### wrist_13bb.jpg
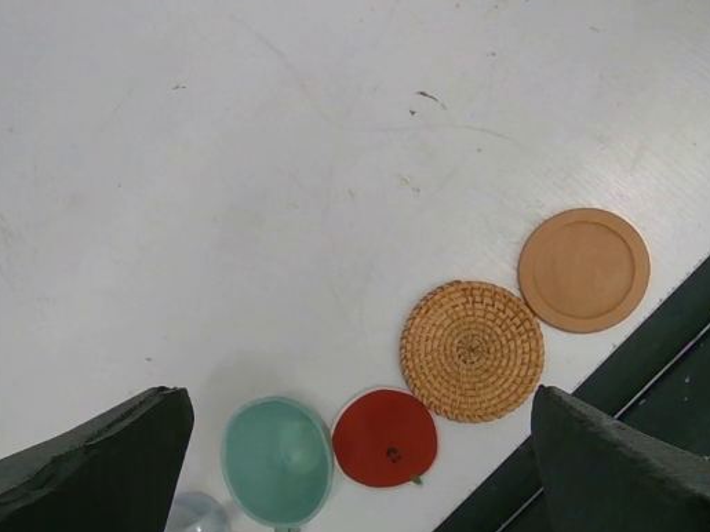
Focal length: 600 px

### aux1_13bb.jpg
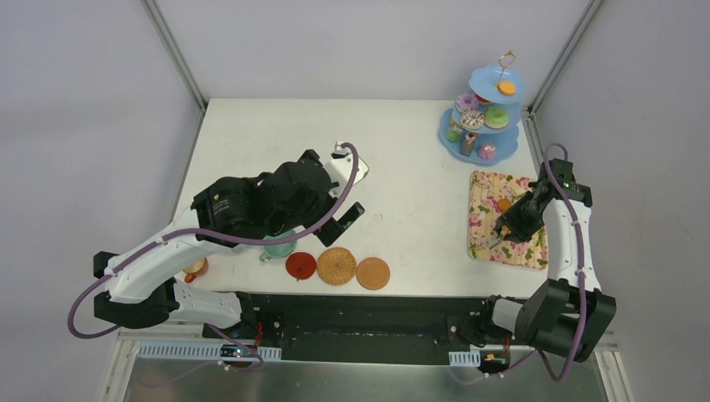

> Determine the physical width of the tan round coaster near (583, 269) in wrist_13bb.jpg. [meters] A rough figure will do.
Best guess: 0.09 meters.
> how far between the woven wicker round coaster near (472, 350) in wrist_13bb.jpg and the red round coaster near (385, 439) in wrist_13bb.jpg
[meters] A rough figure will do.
I'd say 0.10 meters.
